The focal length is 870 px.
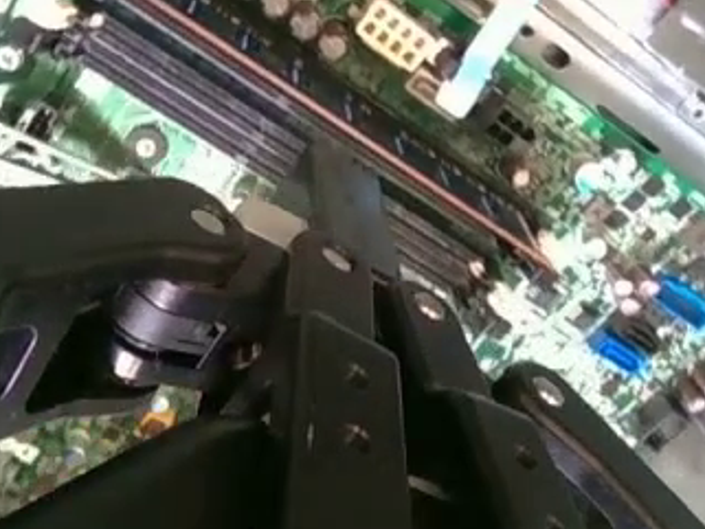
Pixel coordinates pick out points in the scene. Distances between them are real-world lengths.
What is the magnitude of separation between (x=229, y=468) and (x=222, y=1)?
0.158 metres

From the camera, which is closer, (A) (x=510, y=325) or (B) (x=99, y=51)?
(B) (x=99, y=51)

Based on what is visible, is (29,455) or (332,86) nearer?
(332,86)

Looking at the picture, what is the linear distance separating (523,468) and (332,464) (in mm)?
24

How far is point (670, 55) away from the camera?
0.232m

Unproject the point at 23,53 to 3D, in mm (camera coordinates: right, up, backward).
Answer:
(-88, 56, -223)

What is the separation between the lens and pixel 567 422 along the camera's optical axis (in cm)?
11.4

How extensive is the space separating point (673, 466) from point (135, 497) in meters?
0.253

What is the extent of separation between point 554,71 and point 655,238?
6.1 cm

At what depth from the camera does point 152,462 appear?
0.078 meters

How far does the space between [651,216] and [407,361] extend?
0.171 m

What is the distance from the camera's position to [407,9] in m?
0.221

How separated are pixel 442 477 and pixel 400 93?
15.6 centimetres

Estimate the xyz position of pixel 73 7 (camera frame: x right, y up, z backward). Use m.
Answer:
(-0.069, 0.063, -0.208)

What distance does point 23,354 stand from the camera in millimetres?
91

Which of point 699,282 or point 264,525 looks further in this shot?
point 699,282

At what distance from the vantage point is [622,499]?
0.104 metres

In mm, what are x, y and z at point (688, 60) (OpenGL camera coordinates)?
(85, 52, -223)

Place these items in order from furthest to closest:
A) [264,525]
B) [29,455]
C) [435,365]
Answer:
[29,455]
[435,365]
[264,525]

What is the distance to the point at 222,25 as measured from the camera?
203 millimetres

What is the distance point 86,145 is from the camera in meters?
0.237

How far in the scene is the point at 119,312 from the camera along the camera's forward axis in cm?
10.6

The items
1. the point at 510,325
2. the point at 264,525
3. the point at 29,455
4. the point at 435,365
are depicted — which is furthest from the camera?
the point at 29,455
